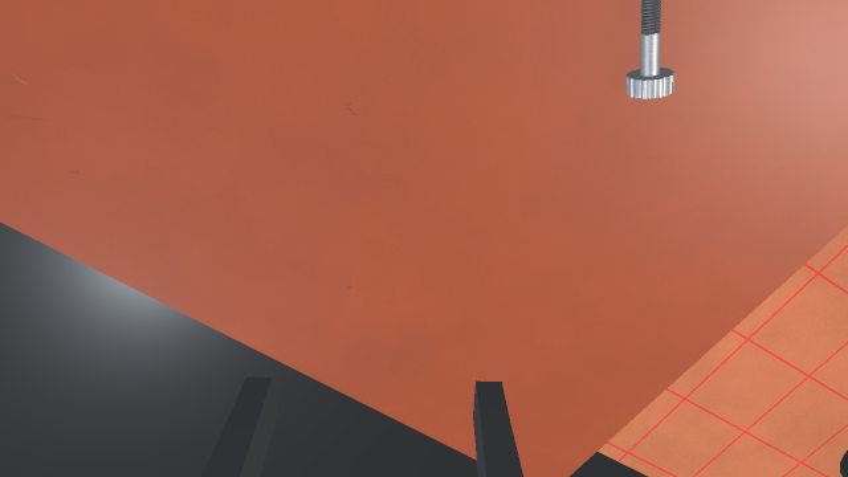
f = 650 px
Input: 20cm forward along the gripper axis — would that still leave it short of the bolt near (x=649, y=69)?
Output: No.
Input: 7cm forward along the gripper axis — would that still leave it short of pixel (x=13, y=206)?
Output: Yes.
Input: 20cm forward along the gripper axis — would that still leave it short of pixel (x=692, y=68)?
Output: No.
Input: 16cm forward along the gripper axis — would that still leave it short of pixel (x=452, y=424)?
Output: No.
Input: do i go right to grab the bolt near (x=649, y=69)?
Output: Yes.
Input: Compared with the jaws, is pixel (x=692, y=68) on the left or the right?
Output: Right, as far as I can tell.
